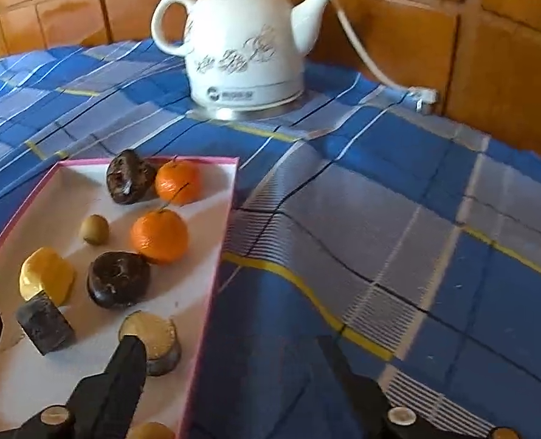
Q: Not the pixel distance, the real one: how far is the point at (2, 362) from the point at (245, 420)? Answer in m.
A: Approx. 0.174m
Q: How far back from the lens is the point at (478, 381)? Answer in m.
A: Approx. 0.203m
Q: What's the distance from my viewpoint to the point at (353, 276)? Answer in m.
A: Approx. 0.266m
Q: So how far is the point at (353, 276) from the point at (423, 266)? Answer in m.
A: Approx. 0.061m
